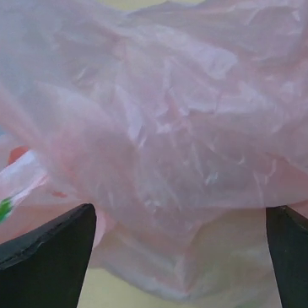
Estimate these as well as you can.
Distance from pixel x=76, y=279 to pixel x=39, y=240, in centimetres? roughly 3.2cm
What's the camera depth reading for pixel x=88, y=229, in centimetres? roughly 14.3cm
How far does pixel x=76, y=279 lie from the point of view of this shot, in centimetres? roughly 12.6cm
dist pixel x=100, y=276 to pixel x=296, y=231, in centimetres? roughly 39.8cm
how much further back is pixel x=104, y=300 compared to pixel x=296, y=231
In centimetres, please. roughly 33.8cm
